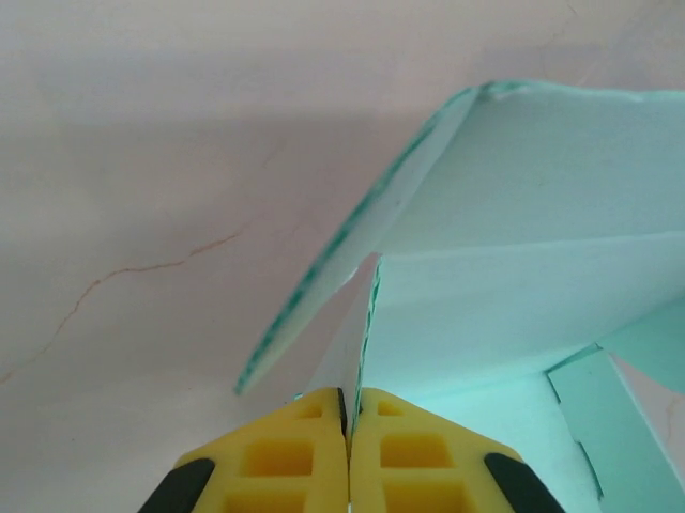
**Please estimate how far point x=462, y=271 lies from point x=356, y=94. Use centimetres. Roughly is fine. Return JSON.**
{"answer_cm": 20}

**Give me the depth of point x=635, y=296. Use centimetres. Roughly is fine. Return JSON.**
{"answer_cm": 17}

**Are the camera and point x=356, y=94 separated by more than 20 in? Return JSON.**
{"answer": false}

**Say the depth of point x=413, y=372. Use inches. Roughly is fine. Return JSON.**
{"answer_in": 7}

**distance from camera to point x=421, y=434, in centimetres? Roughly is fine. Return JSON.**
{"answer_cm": 7}

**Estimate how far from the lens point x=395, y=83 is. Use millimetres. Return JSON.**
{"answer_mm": 305}

